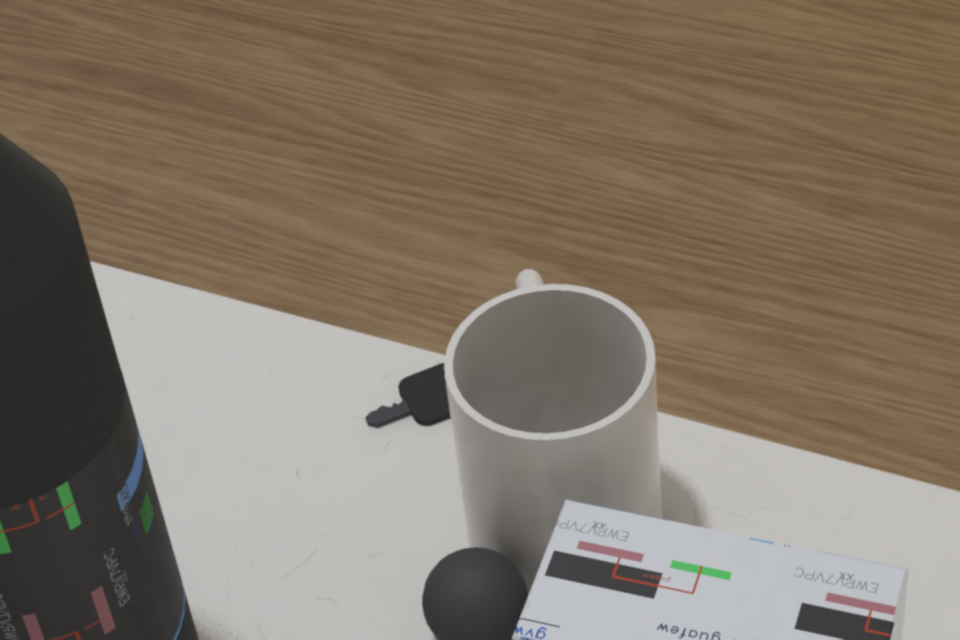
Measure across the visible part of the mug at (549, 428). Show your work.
Physical span ~ 7.5 cm
Endpoints: (454, 442), (657, 414)
Span in the image = sqrt((657 - 454)**2 + (442 - 414)**2) = 205 px
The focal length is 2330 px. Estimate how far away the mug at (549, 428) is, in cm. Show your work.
Distance from the camera = focal length * physical span / span in the image = 2330 * 7.5 / 205 = 85.2 cm
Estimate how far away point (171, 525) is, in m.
0.929
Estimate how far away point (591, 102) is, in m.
2.386
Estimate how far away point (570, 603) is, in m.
0.788
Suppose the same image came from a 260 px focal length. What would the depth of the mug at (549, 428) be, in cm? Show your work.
Distance from the camera = focal length * physical span / span in the image = 260 * 7.5 / 205 = 9.5 cm
